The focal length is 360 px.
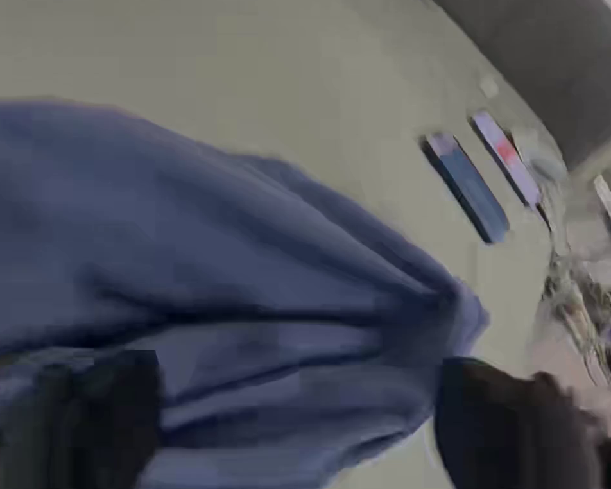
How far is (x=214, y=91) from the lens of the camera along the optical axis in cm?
25.2

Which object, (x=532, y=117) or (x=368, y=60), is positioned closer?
(x=368, y=60)

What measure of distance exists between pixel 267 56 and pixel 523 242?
0.381m

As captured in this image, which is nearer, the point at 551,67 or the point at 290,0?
the point at 290,0

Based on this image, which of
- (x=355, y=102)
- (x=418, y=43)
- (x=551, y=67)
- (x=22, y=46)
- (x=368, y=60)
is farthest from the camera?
(x=551, y=67)

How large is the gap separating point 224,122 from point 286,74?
0.094 m

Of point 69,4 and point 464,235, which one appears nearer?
point 69,4

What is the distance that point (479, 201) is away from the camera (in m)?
0.386

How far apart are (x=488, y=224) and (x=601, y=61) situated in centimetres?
51.0

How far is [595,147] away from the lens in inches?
22.82

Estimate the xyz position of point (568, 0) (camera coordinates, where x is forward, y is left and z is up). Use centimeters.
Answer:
(47.6, -52.1, 45.4)

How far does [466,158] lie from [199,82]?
1.066 ft

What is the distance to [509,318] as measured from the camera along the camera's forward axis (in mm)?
344

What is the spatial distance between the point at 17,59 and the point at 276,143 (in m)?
0.204

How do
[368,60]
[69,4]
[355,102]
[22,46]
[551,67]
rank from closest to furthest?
[22,46], [69,4], [355,102], [368,60], [551,67]

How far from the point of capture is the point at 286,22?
33.5cm

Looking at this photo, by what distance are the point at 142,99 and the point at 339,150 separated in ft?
0.535

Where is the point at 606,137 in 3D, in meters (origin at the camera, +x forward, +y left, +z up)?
(0.559, -0.621, 0.198)

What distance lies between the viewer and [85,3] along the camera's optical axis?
8.56 inches

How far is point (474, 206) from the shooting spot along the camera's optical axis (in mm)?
376

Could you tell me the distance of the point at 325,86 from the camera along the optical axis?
0.322 meters

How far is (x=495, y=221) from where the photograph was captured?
1.281 ft

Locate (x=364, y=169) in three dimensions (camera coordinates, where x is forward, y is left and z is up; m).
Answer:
(0.307, -0.052, 0.065)
